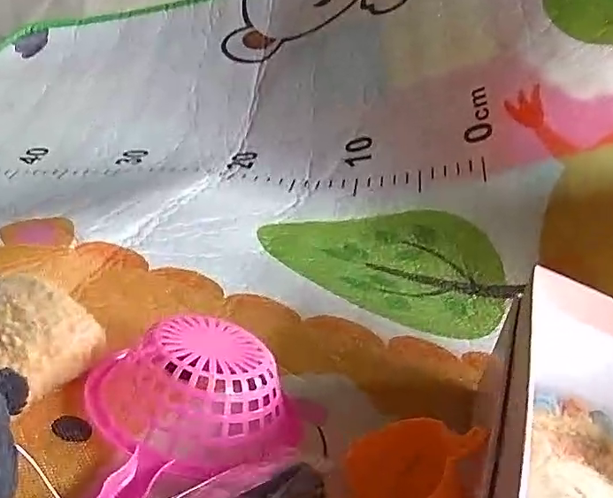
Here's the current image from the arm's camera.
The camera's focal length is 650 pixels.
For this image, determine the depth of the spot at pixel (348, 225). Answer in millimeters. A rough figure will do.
467
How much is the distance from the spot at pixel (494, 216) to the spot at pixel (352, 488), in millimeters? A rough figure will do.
280
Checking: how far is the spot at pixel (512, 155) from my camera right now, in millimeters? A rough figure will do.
446
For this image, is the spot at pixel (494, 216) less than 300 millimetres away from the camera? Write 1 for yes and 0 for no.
0
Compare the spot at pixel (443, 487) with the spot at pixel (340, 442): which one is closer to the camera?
spot at pixel (443, 487)
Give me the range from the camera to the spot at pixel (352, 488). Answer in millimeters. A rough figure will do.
204
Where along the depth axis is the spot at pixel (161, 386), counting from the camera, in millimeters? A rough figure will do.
218
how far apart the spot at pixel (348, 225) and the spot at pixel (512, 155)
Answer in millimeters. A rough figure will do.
128
